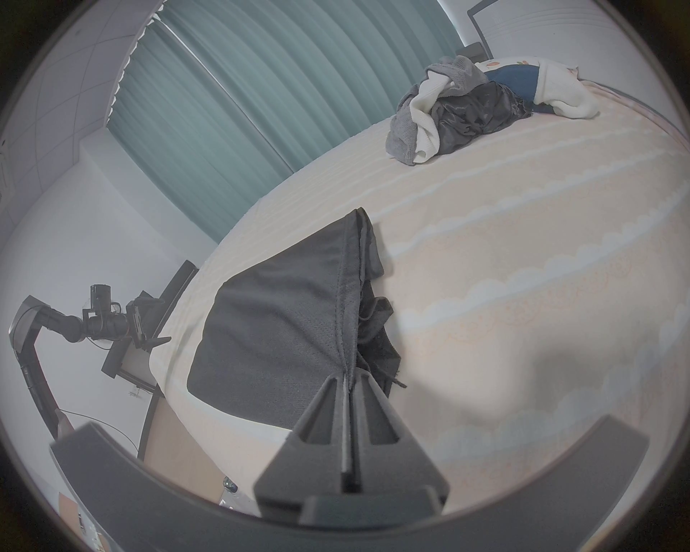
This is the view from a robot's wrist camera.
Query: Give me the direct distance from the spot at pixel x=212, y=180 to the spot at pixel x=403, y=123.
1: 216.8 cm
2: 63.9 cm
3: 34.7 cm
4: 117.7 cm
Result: 1
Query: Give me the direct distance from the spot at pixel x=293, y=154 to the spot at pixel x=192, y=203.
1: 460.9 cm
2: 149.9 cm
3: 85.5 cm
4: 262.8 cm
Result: 2
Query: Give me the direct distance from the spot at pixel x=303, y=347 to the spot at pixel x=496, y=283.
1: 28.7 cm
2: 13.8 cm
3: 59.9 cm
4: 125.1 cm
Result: 2
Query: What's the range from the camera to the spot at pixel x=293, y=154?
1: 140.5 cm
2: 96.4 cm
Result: 1
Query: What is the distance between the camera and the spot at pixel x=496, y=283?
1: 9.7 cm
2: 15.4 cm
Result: 1
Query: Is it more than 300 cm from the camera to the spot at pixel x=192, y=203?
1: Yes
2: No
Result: 2
